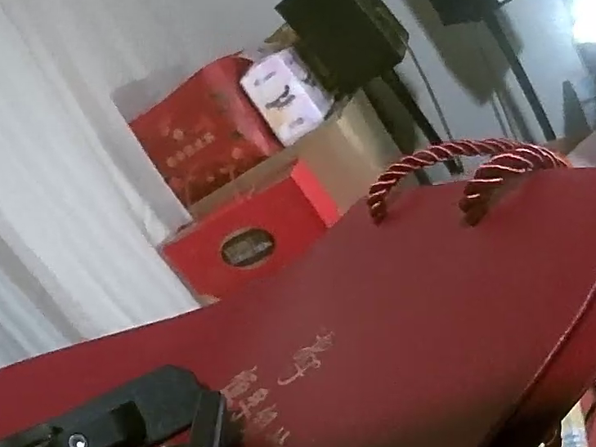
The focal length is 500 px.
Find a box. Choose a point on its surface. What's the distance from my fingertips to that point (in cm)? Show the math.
Where the fingertips would meet: at (262, 410), depth ≈ 12.9 cm
Box: at (204, 132), depth ≈ 94.0 cm
Ahead = object depth - fingertip depth = 94.0 - 12.9 = 81.1 cm
Right of the fingertips ≈ -10.5 cm
Down from the fingertips ≈ -30.8 cm
Total distance = √(ahead² + right² + down²) = √(81.1² + (-10.5)² + (-30.8)²) = 87.4 cm
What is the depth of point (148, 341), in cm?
17.3
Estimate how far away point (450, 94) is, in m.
1.127
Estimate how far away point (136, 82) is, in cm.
114.0
